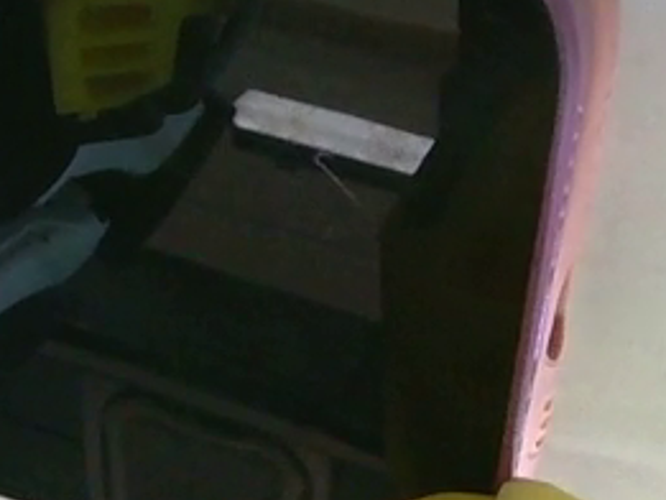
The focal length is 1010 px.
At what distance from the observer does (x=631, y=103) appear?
7.6 cm

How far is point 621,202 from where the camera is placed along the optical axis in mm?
81

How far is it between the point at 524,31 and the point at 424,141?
0.042 ft

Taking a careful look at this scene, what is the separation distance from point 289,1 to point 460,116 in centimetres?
1.6

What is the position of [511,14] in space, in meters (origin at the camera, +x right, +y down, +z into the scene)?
(0.013, -0.018, 0.074)

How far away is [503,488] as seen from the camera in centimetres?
8.9

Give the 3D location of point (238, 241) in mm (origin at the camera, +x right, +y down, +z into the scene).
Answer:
(-8, -1, 94)

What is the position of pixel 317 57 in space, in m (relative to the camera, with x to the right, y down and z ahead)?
(-0.001, -0.016, 0.081)

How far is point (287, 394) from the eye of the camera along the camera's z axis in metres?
0.101

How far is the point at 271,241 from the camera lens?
9.2 centimetres

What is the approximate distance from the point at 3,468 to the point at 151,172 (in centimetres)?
4.7

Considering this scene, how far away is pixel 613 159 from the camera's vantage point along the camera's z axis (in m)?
0.079

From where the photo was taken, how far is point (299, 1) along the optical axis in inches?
3.13

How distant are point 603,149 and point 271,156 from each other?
28 millimetres

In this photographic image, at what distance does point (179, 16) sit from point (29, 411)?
52mm

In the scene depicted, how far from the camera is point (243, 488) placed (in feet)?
0.359

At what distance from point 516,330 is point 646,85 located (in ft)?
0.081

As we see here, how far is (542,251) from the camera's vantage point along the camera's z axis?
0.272 ft
